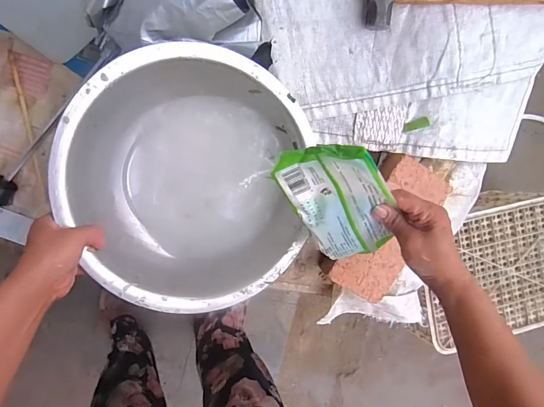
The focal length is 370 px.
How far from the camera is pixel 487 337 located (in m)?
0.34

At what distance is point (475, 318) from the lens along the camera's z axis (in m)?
0.35

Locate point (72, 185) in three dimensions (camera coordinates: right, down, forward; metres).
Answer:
(-0.226, -0.020, 0.414)

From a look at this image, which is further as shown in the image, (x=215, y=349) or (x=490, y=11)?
(x=215, y=349)

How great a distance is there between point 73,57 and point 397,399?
169.8 centimetres

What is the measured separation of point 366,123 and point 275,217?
0.721ft

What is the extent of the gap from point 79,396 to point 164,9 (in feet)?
3.95

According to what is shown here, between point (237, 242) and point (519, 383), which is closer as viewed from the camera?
point (519, 383)

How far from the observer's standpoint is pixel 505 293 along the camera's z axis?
3.928 feet

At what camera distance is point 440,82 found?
581 mm

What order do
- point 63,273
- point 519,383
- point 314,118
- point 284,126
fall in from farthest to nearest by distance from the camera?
point 314,118
point 284,126
point 63,273
point 519,383

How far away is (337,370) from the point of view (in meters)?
1.44

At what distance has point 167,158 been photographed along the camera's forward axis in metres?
0.53

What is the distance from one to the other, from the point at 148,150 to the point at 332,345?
118.8 centimetres

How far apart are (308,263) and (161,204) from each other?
0.26 metres

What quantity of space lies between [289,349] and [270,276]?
1003 mm

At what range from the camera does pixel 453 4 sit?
0.56 m

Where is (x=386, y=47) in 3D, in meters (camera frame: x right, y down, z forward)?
(0.184, -0.251, 0.590)

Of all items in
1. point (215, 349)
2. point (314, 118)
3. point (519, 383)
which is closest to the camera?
point (519, 383)

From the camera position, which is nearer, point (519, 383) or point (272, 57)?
point (519, 383)

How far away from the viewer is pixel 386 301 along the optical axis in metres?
0.67

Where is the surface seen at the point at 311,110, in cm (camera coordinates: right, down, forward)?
(6.3, -14.9, 58.5)

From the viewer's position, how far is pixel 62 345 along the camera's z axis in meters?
1.12
